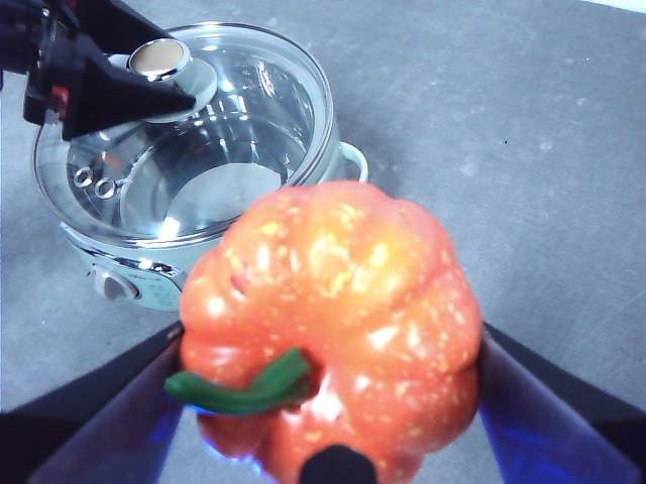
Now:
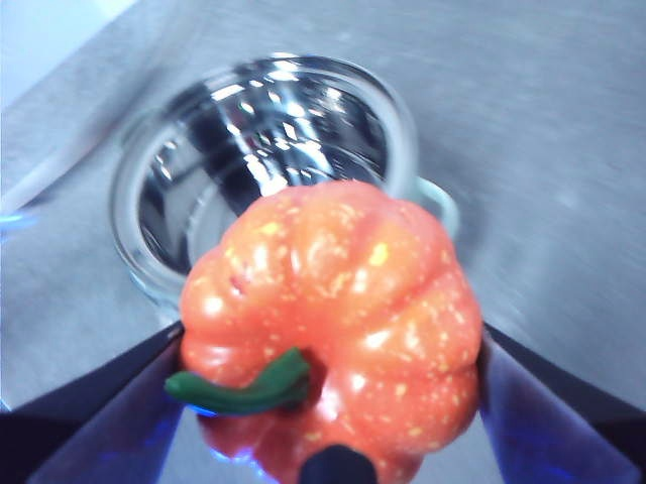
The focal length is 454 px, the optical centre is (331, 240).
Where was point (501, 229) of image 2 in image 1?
[414, 196]
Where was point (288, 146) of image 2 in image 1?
[219, 118]
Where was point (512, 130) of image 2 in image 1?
[424, 111]
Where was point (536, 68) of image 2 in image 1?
[445, 57]
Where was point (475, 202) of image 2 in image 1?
[393, 173]
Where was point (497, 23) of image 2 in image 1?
[412, 16]
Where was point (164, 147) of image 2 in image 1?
hidden
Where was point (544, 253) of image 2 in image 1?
[449, 216]
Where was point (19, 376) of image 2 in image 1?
out of view
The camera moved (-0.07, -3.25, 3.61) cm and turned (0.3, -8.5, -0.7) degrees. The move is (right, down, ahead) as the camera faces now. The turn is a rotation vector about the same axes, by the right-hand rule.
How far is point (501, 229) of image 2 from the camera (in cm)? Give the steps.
Same point in image 1: (414, 196)
Lens distortion: small
With the camera's turn undone = (414, 196) rotated by (-0.3, 8.5, 0.7) degrees = (487, 198)
Shift in y = 198 - 229 = -31 px
Pixels from centre = 198 - 240 = -42 px
Depth = (focal length * move down - pixels from centre * move ahead) / shift = (454 * (-3.25) - (-42) * 3.61) / (-31) = (-1475.5 - (-151.62)) / (-31) = -1323.88 / (-31) = 42.7 cm
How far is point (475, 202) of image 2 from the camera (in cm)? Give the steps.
Same point in image 1: (393, 173)
Lens distortion: small
With the camera's turn undone = (393, 173) rotated by (-0.3, 8.5, 0.7) degrees = (464, 175)
Shift in y = 175 - 202 = -27 px
Pixels from centre = 175 - 240 = -65 px
Depth = (focal length * move down - pixels from centre * move ahead) / shift = (454 * (-3.25) - (-65) * 3.61) / (-27) = (-1475.5 - (-234.65)) / (-27) = -1240.85 / (-27) = 46.0 cm
